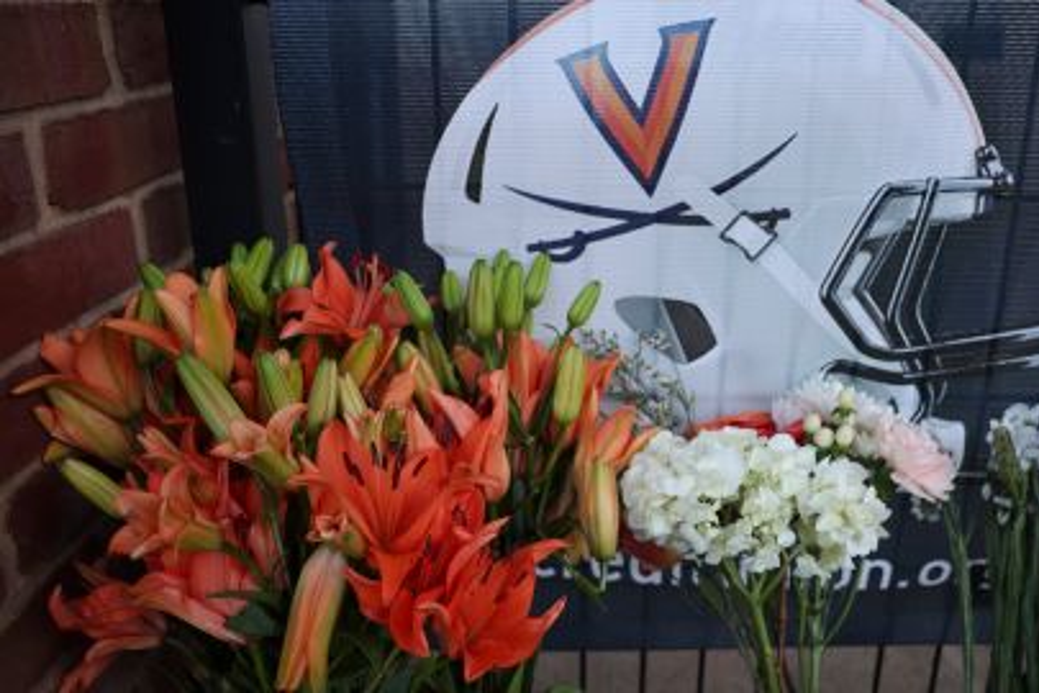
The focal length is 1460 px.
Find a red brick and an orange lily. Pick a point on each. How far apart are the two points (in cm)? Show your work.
Red brick: pixel (109, 152), depth ~ 106.5 cm
Orange lily: pixel (391, 506), depth ~ 85.5 cm
Difference in the image plane ~ 33.6 cm
Depth difference = 106.5 - 85.5 = 21.0 cm
Straight-line distance = sqrt(difference in the image plane**2 + depth difference**2) = sqrt(33.6**2 + 21.0**2) = 39.6 cm
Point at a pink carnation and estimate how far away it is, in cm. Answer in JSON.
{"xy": [919, 463], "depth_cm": 103.0}
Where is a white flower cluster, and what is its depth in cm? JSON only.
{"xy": [752, 501], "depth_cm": 94.6}
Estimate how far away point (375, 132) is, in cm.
119.7
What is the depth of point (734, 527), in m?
0.950
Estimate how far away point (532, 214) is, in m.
1.214
